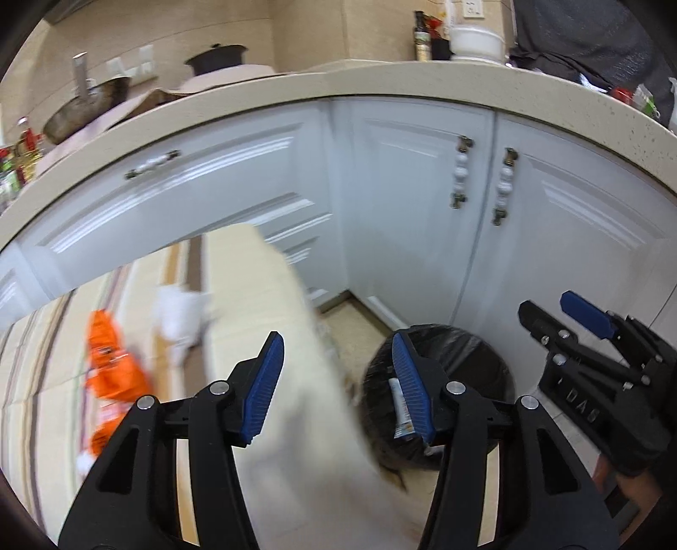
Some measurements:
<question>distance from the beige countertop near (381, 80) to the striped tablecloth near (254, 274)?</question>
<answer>388 mm</answer>
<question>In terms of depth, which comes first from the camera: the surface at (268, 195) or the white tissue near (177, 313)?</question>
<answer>the white tissue near (177, 313)</answer>
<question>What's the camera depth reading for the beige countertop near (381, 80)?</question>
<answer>363 mm</answer>
